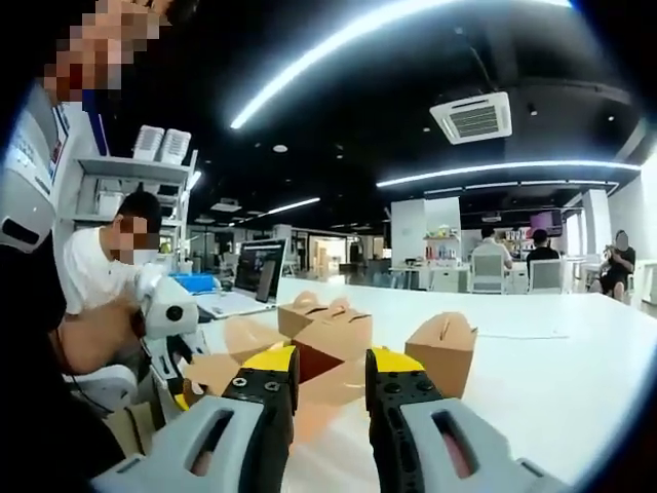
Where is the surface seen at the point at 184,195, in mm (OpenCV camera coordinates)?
(-1435, -504, 1705)

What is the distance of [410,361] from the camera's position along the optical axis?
91mm

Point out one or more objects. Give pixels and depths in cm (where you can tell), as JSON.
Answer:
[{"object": "seated person", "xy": [107, 271]}, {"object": "white table", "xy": [554, 381]}, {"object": "open box", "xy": [308, 381], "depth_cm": 17.2}, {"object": "laptop", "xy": [257, 271], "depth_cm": 85.3}]

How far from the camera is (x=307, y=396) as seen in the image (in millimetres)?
143

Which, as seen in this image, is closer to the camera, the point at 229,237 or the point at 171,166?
the point at 171,166

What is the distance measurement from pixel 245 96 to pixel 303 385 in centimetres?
267.8

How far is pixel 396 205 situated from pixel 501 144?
327.0cm

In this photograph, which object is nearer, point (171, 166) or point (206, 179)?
point (171, 166)

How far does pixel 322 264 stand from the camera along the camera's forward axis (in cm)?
530.5

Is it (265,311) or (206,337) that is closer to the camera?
(206,337)

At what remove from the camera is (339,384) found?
0.515 ft

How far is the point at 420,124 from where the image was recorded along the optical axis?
2.29 meters

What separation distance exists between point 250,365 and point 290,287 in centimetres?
124.6

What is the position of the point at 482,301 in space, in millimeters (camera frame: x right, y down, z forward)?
(643, 230, 740)

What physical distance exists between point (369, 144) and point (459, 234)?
227.1 cm

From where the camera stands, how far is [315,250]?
209.27 inches

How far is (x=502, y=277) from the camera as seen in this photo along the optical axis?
2.01 m

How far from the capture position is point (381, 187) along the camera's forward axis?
4590 mm
